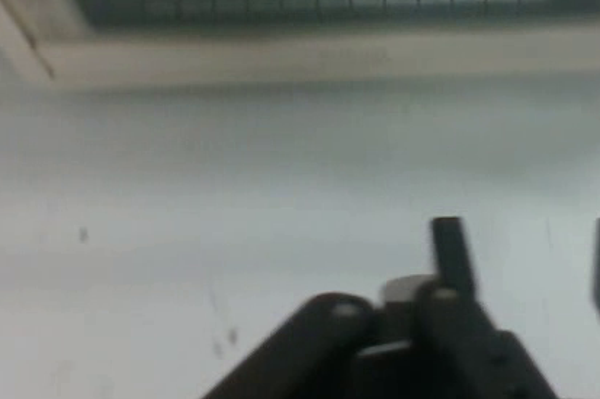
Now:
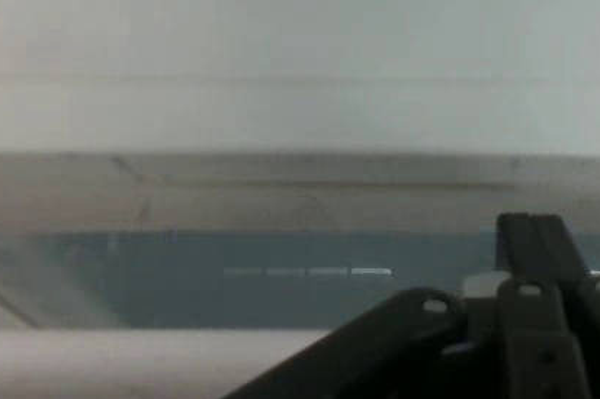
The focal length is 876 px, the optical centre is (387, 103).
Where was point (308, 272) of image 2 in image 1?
[214, 0]
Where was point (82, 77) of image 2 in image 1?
out of view
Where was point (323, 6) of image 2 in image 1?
out of view
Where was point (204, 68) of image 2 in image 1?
out of view
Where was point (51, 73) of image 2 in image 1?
out of view
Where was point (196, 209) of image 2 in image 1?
out of view
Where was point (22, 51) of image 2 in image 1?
out of view
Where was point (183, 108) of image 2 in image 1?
out of view
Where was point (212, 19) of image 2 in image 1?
out of view
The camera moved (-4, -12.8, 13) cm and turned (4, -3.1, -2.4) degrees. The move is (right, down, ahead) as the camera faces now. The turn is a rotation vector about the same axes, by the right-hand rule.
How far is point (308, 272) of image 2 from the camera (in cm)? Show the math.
In image 1: (214, 0)
Lens distortion: small
Corrected for the turn = (214, 0) rotated by (-4, 3.1, 2.4) degrees = (267, 56)
Shift in y = 56 - 272 = -216 px
Pixels from centre = 56 - 103 = -47 px
Depth = (focal length × move down - pixels from centre × move ahead) / shift = (876 × (-12.8) - (-47) × 13) / (-216) = (-11212.8 - (-611)) / (-216) = -10601.8 / (-216) = 49.1 cm
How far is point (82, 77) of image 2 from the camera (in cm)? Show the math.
In image 1: out of view, so can't triangulate
Estimated depth ≈ 22.9 cm
